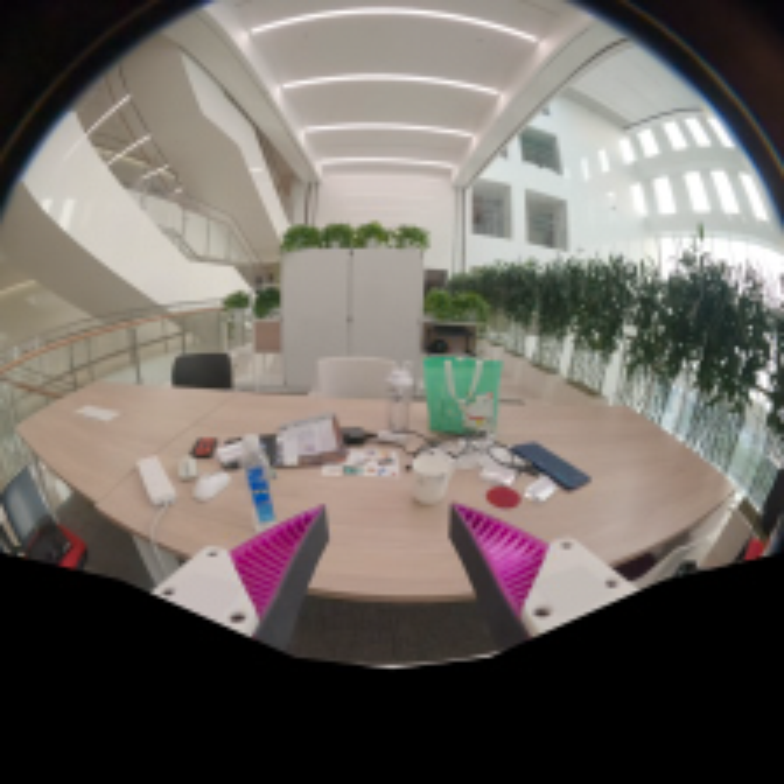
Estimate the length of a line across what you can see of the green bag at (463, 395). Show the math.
Actual size ≈ 24.3 cm
Edge pixels: (428, 395), (498, 395)
Size in pixels = 498 − 428 = 70 px
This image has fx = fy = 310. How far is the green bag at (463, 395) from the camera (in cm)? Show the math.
Distance = focal length × actual size ÷ size in pixels = 310 × 24.3 ÷ 70 = 107.6 cm
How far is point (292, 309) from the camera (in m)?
3.207
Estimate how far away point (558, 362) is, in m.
3.513
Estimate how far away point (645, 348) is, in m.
2.154
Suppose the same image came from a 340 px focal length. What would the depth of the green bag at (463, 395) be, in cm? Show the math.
Distance = focal length × actual size ÷ size in pixels = 340 × 24.3 ÷ 70 = 118.0 cm
